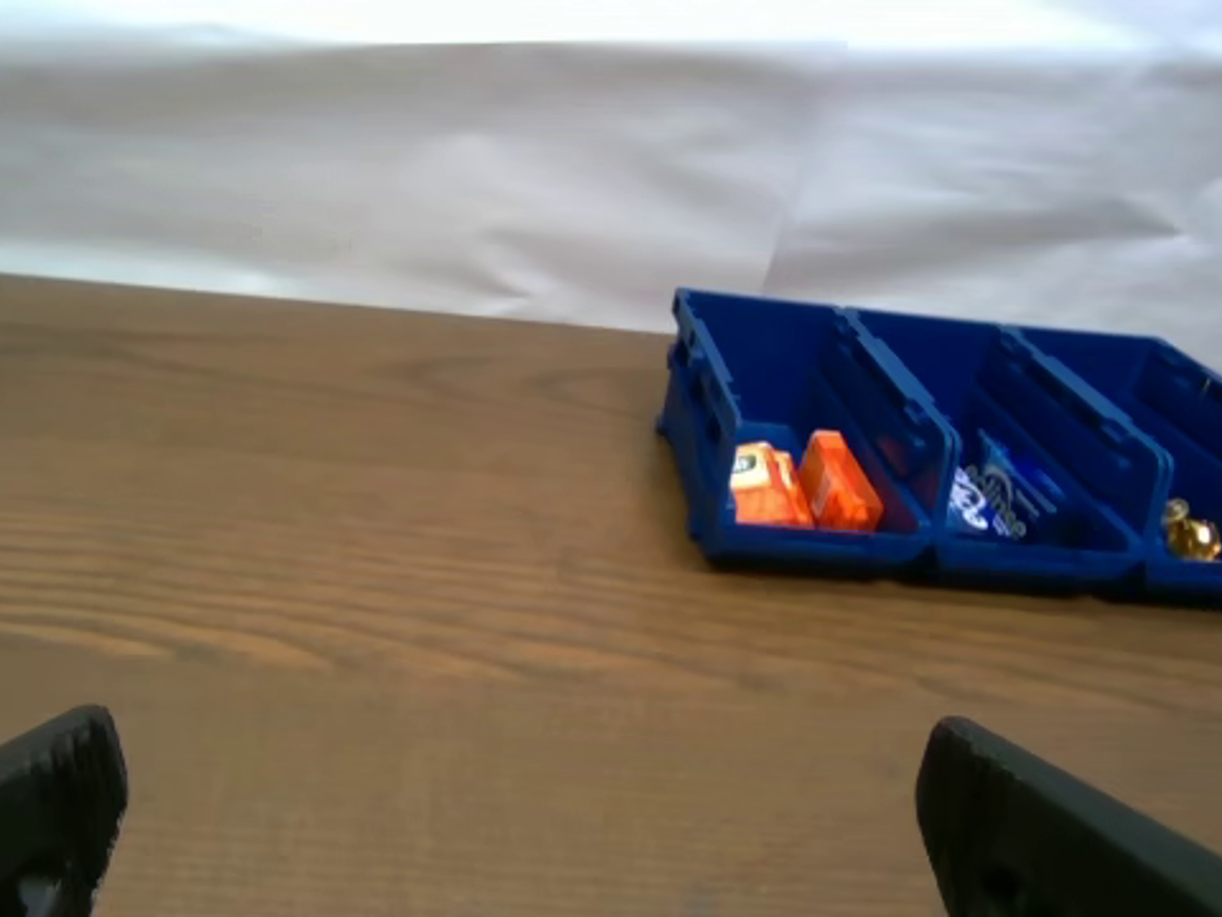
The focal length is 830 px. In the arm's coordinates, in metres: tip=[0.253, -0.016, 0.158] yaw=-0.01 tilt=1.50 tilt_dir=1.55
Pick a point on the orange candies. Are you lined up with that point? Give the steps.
Orange candies: at (813, 480)
Going straight down, the gripper lands: below the picture
Gap right in the picture ≈ 0.152 m
Gap up in the picture ≈ 0.296 m
Picture right, in the arm's axes = (cos(yaw), sin(yaw)) = (cos(-0.01), sin(-0.01)) = (1.000, -0.010)
Picture up, in the arm's axes = (-sin(yaw), cos(yaw)) = (0.010, 1.000)
Move = gap right × picture right + gap up × picture up = 0.152 × (1.000, -0.010) + 0.296 × (0.010, 1.000) = (0.155, 0.294) m
Goal = tip + move = (0.253, -0.016) + (0.155, 0.294) = (0.408, 0.278) m
Distance to move = √(0.155² + 0.294²) = 0.332 m
Lined up (within 0.02 m)? 0.332 ≥ 0.02, so no
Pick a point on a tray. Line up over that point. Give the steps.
Tray: at (905, 380)
Going straight down, the gripper lands: below the picture
Gap right in the picture ≈ 0.183 m
Gap up in the picture ≈ 0.309 m
Picture right, in the arm's axes = (cos(yaw), sin(yaw)) = (cos(-0.01), sin(-0.01)) = (1.000, -0.010)
Picture up, in the arm's axes = (-sin(yaw), cos(yaw)) = (0.010, 1.000)
Move = gap right × picture right + gap up × picture up = 0.183 × (1.000, -0.010) + 0.309 × (0.010, 1.000) = (0.186, 0.307) m
Goal = tip + move = (0.253, -0.016) + (0.186, 0.307) = (0.439, 0.291) m
Distance to move = √(0.186² + 0.307²) = 0.359 m
Lined up already (within 0.02 m)? 0.359 ≥ 0.02, so no
